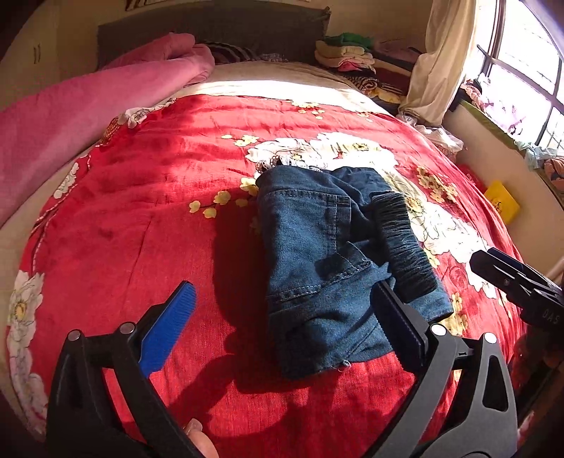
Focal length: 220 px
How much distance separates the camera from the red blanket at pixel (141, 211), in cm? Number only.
21.2
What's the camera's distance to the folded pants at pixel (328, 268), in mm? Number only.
156
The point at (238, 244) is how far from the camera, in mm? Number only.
204
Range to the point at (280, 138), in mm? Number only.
359
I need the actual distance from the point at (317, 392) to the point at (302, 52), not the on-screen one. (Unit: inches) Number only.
83.4
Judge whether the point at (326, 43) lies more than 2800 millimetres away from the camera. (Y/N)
N
